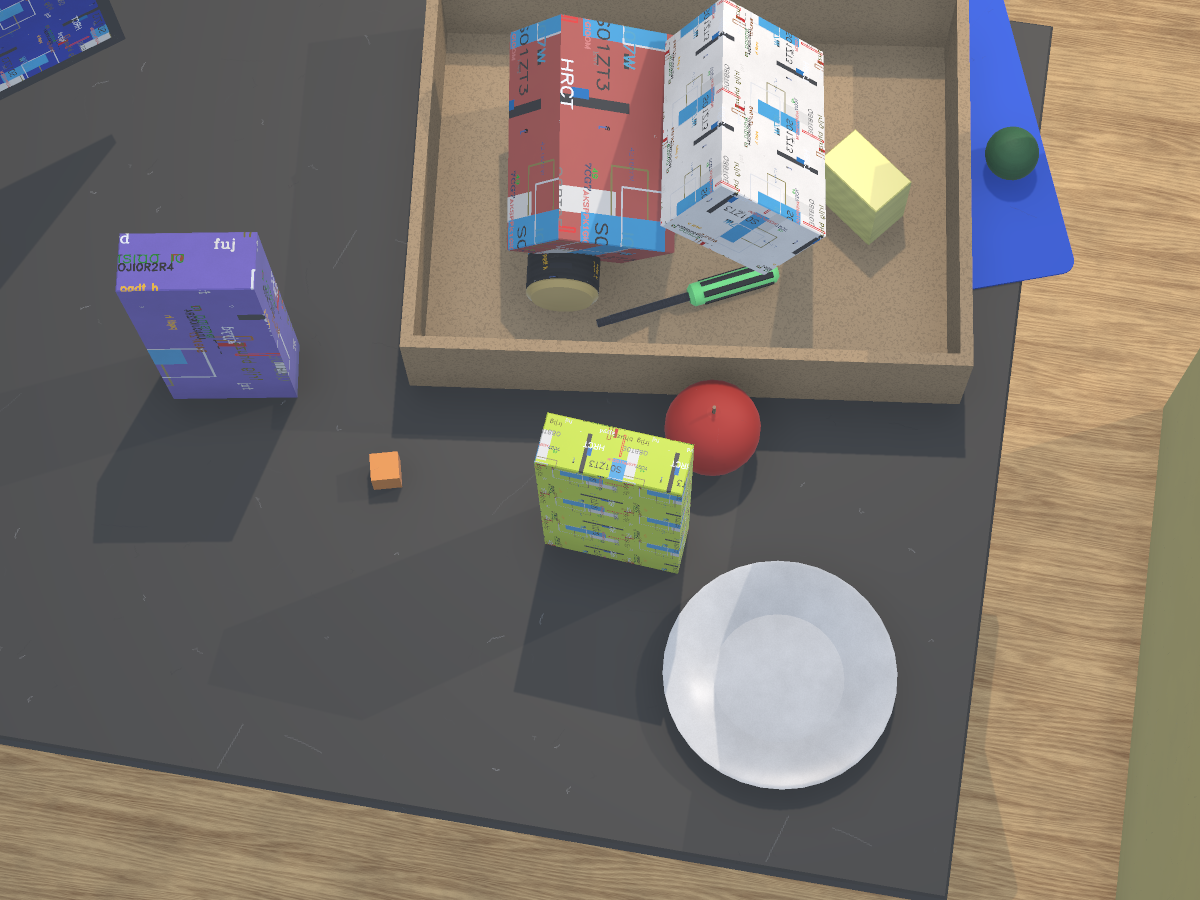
Estimate the distance that separates the box seen at (743, 138) and the ball seen at (1012, 153). (Unit: metres)
0.24
Estimate the distance that separates point (572, 17) and the plate seen at (780, 675). (Unit: metres)
0.48
Estimate the distance that separates the screwdriver seen at (703, 292) and point (263, 324). (Unit: metres)
0.33
